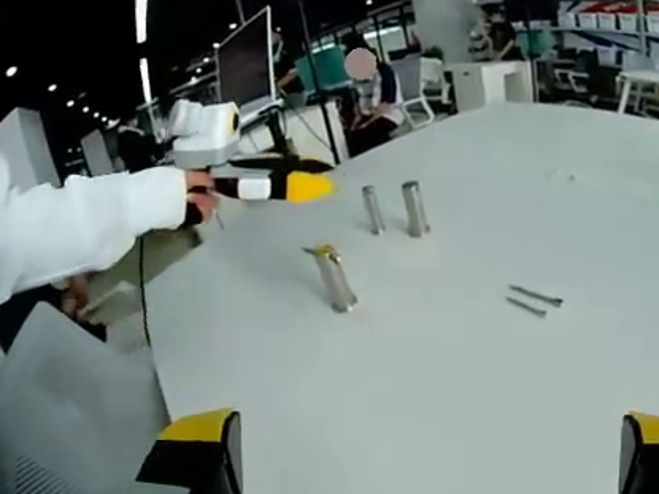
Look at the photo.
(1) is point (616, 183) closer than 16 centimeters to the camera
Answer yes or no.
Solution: no
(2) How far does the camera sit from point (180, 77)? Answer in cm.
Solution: around 432.7 centimeters
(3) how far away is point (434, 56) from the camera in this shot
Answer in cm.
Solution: around 355.3 centimeters
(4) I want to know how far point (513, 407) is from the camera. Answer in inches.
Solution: around 6.9 inches
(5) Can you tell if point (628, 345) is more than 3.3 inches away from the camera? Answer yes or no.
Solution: yes
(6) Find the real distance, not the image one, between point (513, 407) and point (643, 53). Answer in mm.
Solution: around 5146 millimeters
